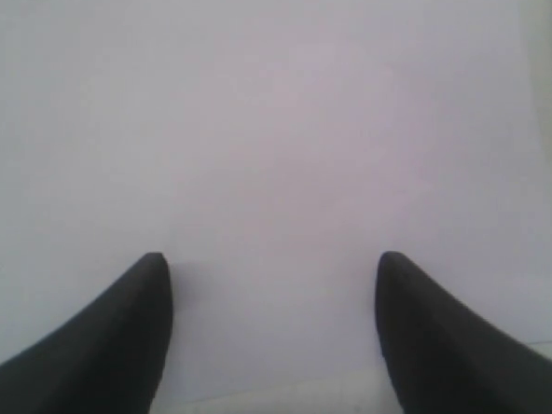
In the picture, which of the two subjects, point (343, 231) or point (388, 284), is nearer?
point (388, 284)

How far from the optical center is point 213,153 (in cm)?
14.1

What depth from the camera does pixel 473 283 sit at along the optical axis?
13.9 cm

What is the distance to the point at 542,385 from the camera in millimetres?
66

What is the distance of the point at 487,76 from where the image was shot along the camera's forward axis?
0.145m

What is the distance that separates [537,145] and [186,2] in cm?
11.8

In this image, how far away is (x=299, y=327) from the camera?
0.137 metres

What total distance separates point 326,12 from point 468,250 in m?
0.086

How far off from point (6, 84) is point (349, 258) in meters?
0.118

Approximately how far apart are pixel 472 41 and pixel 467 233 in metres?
0.061

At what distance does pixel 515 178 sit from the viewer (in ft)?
0.466

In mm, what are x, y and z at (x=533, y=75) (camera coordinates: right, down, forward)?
(81, -41, 145)

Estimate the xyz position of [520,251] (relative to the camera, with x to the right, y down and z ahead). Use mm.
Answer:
(73, 13, 140)

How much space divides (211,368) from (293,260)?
39 millimetres

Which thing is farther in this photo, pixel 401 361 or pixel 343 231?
pixel 343 231

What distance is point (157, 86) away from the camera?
0.142 m

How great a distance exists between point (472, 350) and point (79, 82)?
0.129m

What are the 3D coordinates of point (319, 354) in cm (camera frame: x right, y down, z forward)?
(1.3, 4.3, 13.7)

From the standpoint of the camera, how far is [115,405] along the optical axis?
3.37 inches

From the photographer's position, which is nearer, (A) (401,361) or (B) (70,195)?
(A) (401,361)

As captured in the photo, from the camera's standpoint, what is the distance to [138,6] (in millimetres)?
144
